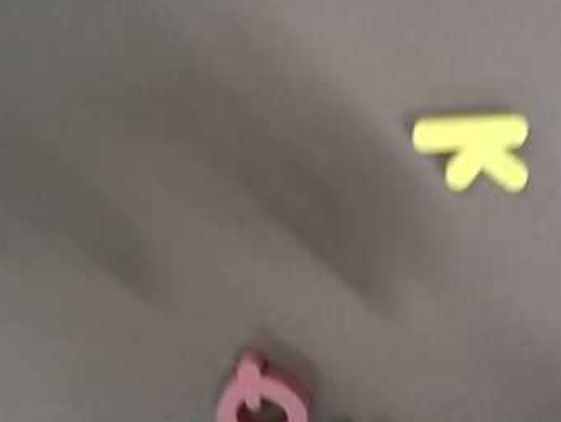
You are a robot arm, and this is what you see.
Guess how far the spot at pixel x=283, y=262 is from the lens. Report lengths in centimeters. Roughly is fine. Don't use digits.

Twenty-one centimetres.

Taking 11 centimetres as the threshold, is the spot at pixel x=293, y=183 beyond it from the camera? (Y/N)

Y.

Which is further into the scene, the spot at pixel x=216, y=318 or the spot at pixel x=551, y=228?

The spot at pixel x=216, y=318.

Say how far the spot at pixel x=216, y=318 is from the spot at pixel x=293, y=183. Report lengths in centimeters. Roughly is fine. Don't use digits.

Six centimetres.

